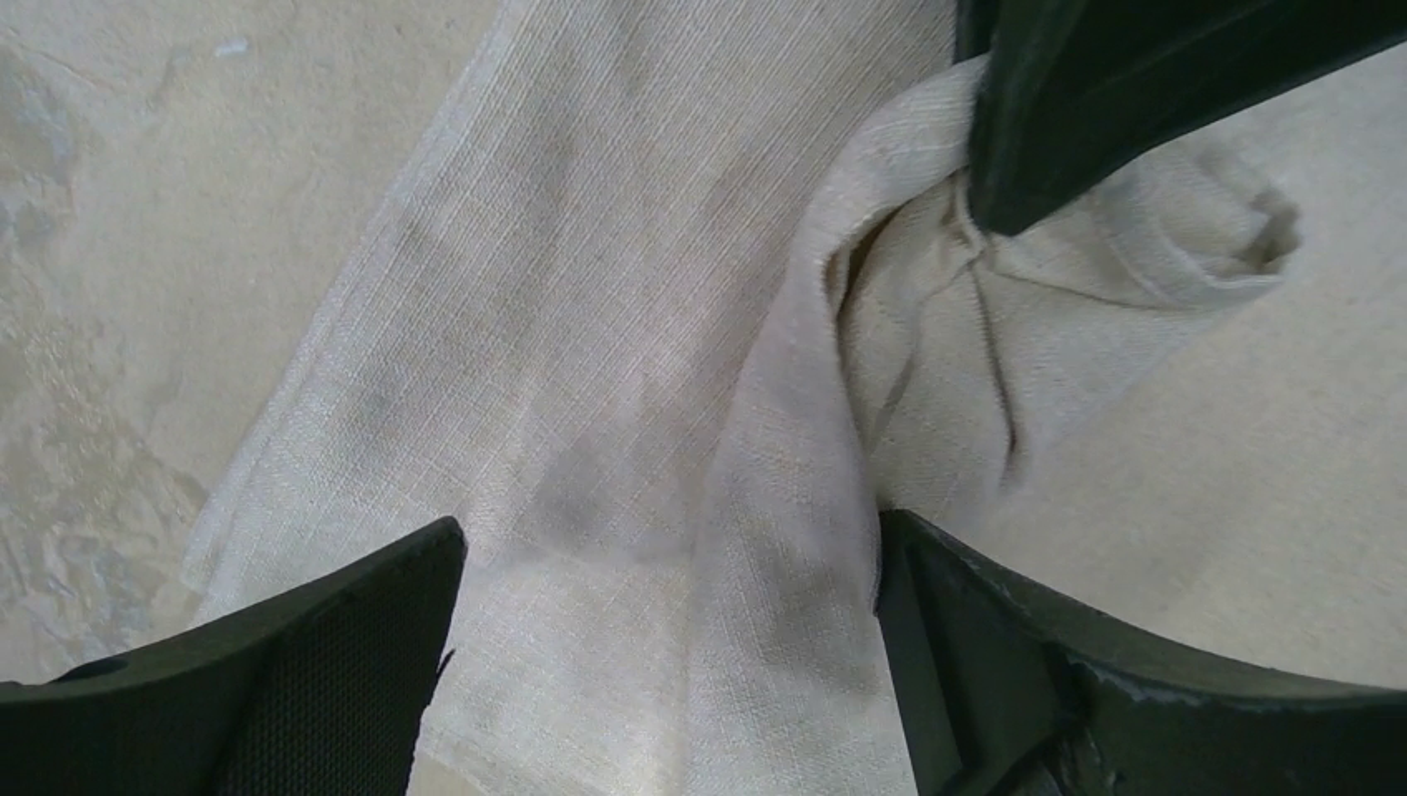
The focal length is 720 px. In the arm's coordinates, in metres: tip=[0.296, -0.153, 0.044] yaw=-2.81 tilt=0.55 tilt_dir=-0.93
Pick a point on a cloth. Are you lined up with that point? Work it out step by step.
Cloth: pixel (598, 373)
Spot straight below the gripper: (704, 470)
Offset right in the image ≈ -0.026 m
Offset up in the image ≈ 0.023 m
Image right, in the arm's axes = (cos(yaw), sin(yaw)) = (cos(-2.81), sin(-2.81)) = (-0.946, -0.326)
Image up, in the arm's axes = (-sin(yaw), cos(yaw)) = (0.326, -0.946)
Move = offset right · image right + offset up · image up = -0.026 · (-0.946, -0.326) + 0.023 · (0.326, -0.946) = (0.032, -0.013) m
Target = tip + move = (0.296, -0.153) + (0.032, -0.013) = (0.328, -0.166) m
Distance to move = √(0.032² + (-0.013)²) = 0.035 m
Lined up (within 0.02 m)? 0.035 ≥ 0.02, so no
